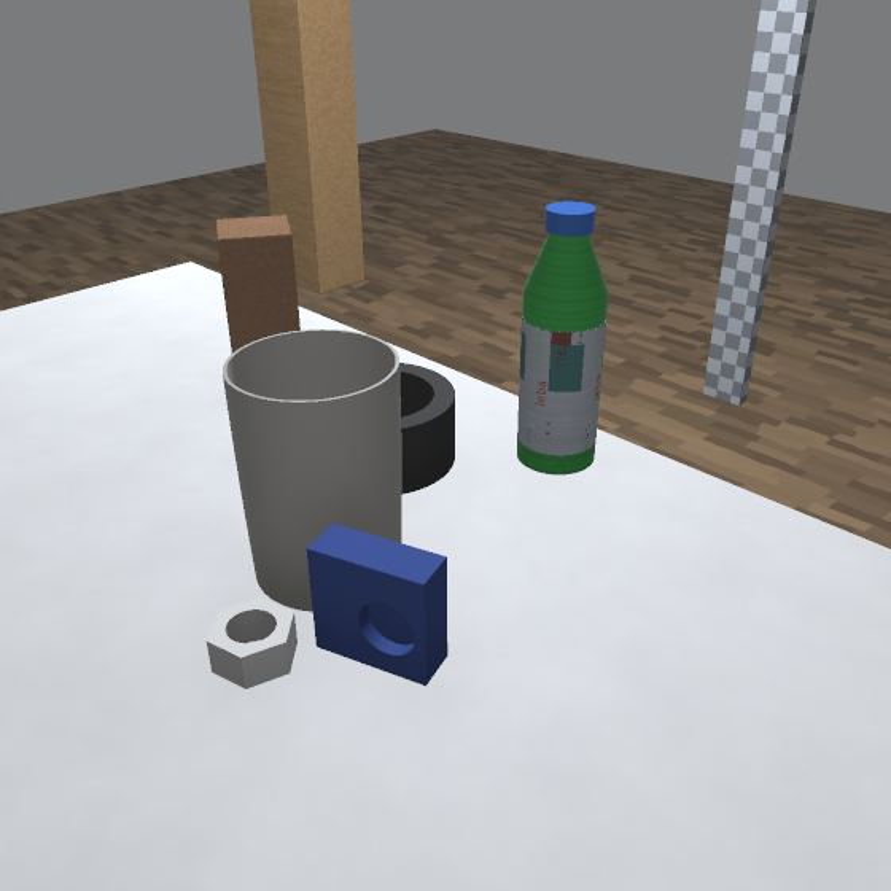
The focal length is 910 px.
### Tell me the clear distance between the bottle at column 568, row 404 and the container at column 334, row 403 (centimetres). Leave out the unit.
11.8

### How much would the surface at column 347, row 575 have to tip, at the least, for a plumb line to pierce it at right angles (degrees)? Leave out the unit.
90

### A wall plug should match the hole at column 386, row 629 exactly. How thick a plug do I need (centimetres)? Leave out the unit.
3.1

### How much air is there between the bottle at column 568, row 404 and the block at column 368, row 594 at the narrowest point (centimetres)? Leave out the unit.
18.5

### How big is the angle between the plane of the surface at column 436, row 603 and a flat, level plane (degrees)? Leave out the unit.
90

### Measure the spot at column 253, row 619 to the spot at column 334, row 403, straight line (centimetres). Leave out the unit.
12.2

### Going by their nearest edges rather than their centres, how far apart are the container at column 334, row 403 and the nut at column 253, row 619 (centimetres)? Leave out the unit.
1.8

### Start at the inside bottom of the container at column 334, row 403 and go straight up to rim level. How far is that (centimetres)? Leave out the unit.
11.9

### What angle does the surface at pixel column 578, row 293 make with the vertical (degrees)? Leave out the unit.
22

